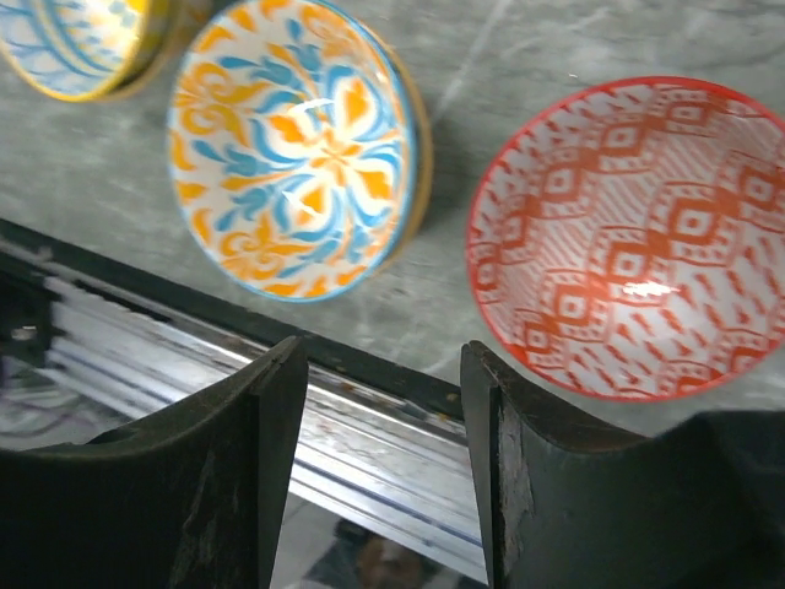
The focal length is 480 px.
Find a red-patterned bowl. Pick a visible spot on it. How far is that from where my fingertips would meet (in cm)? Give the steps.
Where the fingertips would meet: pixel (391, 345), depth ≈ 14.9 cm
Red-patterned bowl: pixel (626, 236), depth ≈ 21.4 cm
Ahead = object depth − fingertip depth = 21.4 − 14.9 = 6.5 cm
Right of the fingertips ≈ 10.3 cm
Down from the fingertips ≈ -4.1 cm
Distance = √(ahead² + right² + down²) = √(6.5² + 10.3² + (-4.1)²) = 12.9 cm
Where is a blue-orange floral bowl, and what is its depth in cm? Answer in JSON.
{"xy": [292, 123], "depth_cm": 23.9}
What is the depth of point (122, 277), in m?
0.351
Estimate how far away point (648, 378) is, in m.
0.190
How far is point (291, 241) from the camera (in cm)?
24.0
